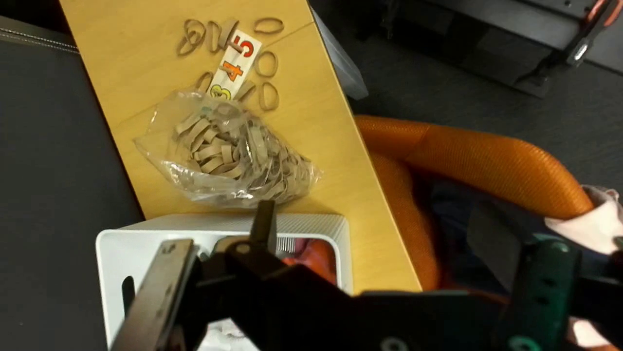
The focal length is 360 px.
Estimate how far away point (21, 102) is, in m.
0.60
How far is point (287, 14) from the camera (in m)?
0.60
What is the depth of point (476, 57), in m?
1.19
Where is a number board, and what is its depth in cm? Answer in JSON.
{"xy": [236, 63], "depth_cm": 62.2}
